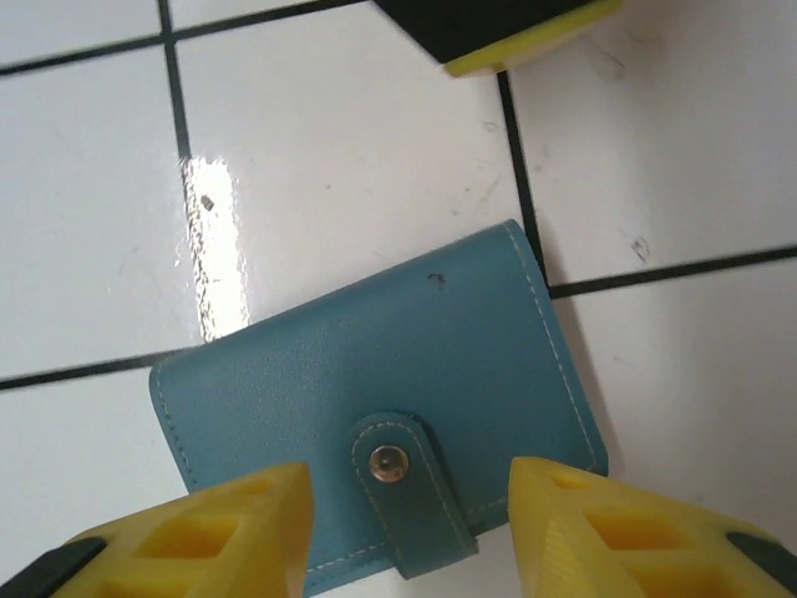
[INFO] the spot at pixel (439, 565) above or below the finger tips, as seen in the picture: below
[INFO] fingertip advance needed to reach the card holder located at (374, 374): 1.4 in
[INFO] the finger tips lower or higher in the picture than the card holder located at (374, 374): lower
